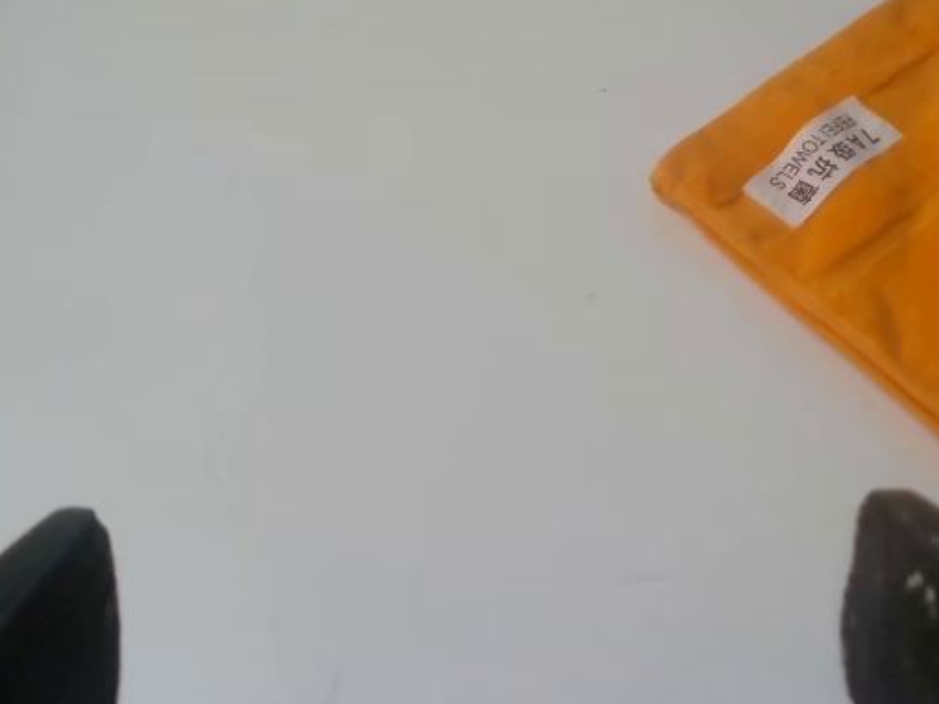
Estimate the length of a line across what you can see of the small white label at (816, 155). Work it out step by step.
Physical span ≈ 2.9 cm
Opposite edges: (798, 134), (840, 183)
Apparent span = √((840 − 798)² + (183 − 134)²) = 65 px
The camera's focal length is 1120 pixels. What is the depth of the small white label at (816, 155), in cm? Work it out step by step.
Distance from the camera = focal length × physical span / apparent span = 1120 × 2.9 / 65 = 50.0 cm
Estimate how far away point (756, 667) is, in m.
0.37
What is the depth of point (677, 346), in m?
0.45
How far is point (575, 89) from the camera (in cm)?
54.4
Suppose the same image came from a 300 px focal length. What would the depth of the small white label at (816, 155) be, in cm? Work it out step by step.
Distance from the camera = focal length × physical span / apparent span = 300 × 2.9 / 65 = 13.4 cm
